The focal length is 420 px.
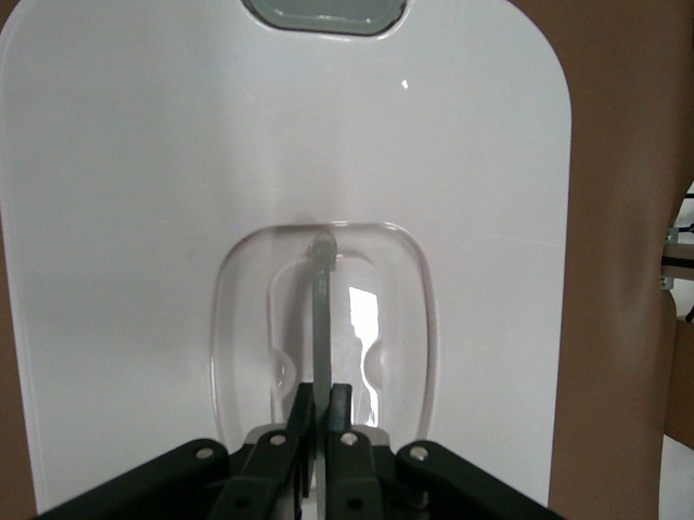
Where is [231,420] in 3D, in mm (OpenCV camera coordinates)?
(-50, 66, 175)

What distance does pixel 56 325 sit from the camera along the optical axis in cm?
16.5

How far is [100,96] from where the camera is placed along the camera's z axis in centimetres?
15.3

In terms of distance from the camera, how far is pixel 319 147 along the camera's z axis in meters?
0.17

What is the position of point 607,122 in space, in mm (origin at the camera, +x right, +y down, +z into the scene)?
(300, -166, 486)

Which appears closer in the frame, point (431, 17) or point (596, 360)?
point (431, 17)

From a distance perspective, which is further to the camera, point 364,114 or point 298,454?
point 364,114

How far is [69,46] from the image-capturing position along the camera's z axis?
148 millimetres

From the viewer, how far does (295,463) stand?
0.371 ft

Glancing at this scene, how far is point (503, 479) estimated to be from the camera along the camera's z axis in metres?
0.21

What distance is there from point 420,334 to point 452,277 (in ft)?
0.10

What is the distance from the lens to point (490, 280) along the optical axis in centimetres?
19.7

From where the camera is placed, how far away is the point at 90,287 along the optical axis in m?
0.16

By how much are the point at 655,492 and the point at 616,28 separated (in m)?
0.61

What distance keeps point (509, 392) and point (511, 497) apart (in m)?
0.12

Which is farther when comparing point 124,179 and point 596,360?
point 596,360

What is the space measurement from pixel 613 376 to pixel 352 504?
1.867ft
